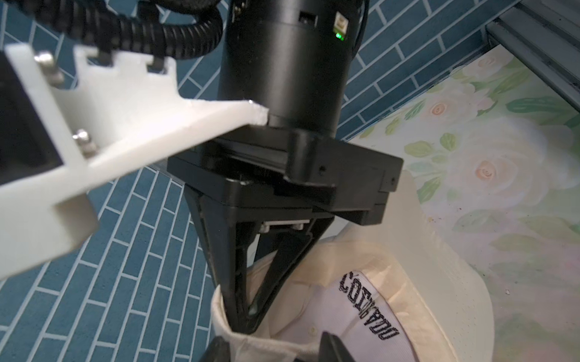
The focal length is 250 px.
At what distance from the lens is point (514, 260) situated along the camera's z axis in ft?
1.043

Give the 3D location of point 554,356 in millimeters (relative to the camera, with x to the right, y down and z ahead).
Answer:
(265, 165, 263)

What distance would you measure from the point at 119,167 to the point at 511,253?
1.364ft

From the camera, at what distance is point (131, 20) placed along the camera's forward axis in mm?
78

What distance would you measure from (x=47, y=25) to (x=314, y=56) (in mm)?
80

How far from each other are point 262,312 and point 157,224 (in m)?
0.602

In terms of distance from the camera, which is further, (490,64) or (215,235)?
(490,64)

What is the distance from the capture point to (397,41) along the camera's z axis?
0.524m

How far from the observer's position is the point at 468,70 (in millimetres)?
498

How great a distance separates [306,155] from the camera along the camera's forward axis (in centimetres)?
7.2

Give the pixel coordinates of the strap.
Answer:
[264,357]

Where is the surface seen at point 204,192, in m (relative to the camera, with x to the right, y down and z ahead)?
(-0.034, 0.005, 0.099)

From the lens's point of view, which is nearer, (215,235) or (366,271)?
(215,235)

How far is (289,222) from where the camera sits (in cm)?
11.0

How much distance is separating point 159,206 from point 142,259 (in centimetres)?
14.2

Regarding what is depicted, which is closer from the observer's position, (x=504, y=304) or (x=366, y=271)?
(x=366, y=271)

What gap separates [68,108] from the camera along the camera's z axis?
0.226ft

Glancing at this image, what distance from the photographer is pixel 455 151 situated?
17.08 inches
